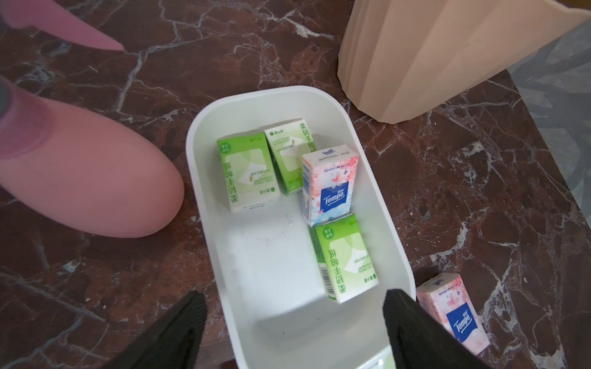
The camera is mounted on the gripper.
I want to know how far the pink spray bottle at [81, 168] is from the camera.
Roughly 4.3 in.
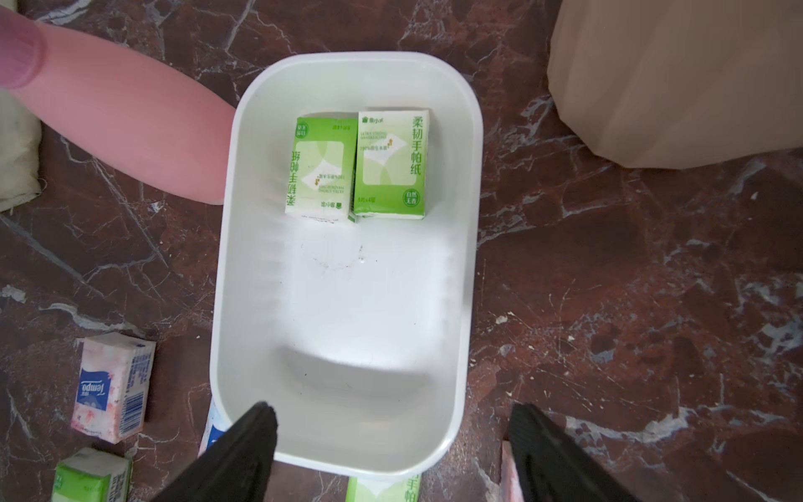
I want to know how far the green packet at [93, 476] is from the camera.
Roughly 9.5 in.
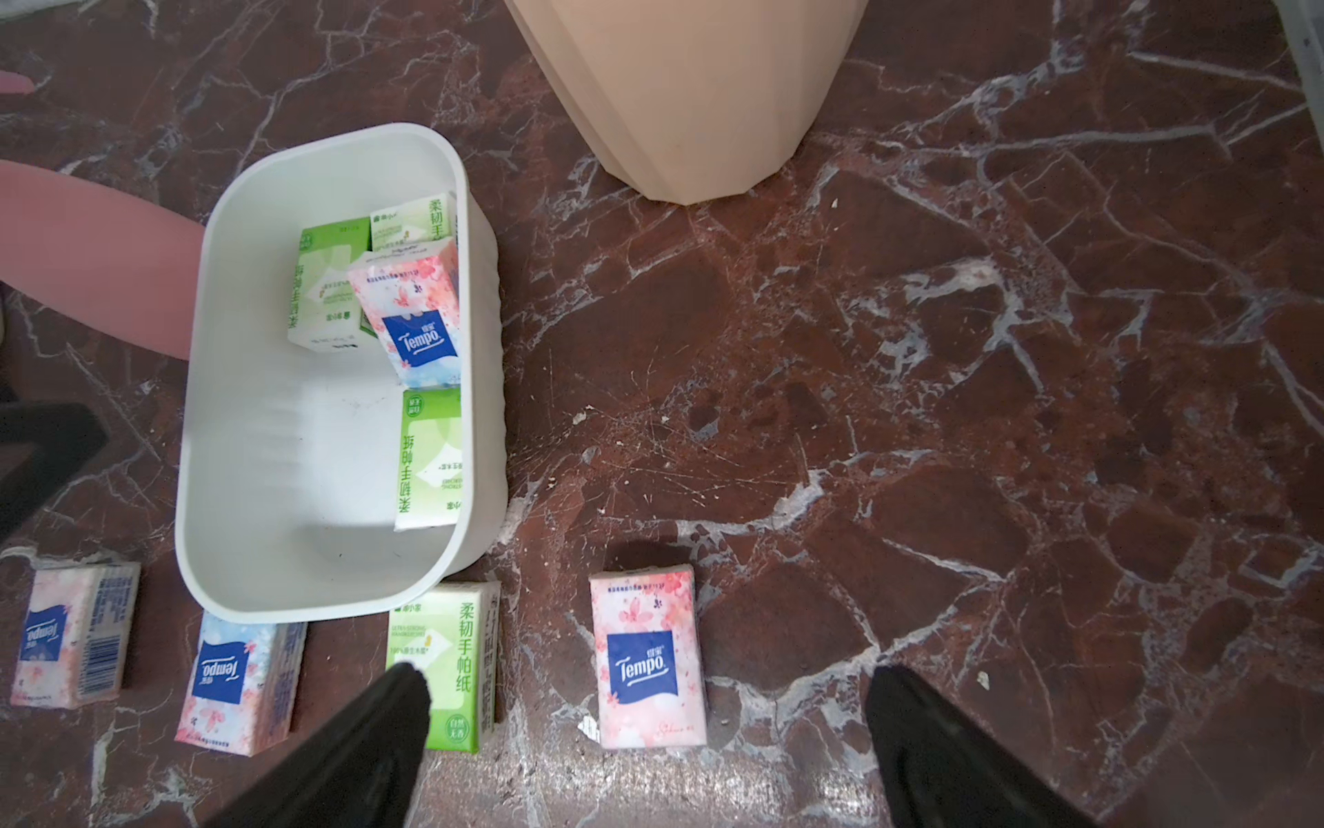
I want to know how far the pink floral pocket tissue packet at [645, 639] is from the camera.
Roughly 8.9 in.
